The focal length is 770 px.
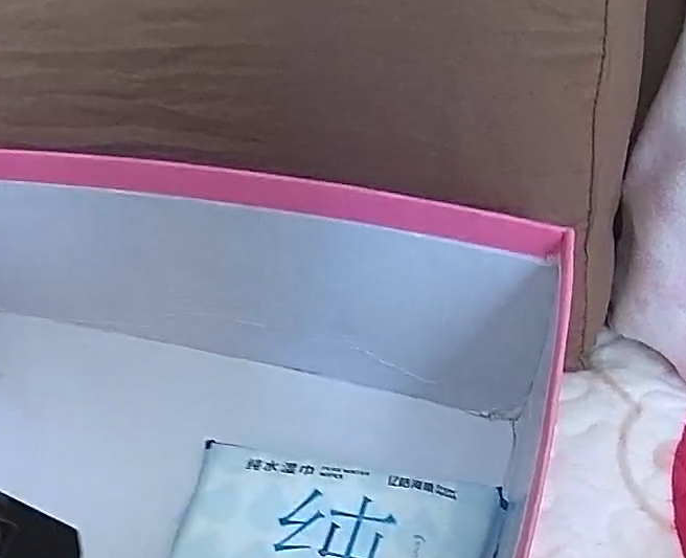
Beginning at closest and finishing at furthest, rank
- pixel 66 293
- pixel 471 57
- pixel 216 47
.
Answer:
pixel 471 57 → pixel 216 47 → pixel 66 293

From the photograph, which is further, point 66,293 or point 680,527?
point 66,293

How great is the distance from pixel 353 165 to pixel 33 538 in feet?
0.664

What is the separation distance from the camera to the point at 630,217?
0.332m

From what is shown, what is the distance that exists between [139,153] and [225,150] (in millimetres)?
41

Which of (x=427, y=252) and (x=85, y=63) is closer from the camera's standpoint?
(x=427, y=252)

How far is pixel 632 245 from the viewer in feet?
1.097

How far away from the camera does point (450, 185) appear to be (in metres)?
0.298

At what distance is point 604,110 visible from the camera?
0.290 metres

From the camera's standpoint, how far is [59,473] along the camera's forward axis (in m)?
0.316

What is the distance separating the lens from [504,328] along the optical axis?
293mm

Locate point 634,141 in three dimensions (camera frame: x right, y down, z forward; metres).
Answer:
(0.131, -0.065, 0.331)

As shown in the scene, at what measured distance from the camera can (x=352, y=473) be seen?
0.291 meters

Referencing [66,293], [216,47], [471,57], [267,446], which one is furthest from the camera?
[66,293]

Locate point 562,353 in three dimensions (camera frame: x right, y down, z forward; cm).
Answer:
(6.3, 1.9, 21.8)

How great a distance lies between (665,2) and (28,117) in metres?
0.289

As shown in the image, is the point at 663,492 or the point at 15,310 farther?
the point at 15,310

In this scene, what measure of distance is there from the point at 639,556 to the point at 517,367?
9.1 cm

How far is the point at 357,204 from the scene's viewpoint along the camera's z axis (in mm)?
277

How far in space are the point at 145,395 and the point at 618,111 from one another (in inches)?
9.49

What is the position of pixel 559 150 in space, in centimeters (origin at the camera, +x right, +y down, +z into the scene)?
(8.4, -5.1, 29.3)

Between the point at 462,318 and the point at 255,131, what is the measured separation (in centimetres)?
10.9

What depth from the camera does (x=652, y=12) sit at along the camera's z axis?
30.4 centimetres
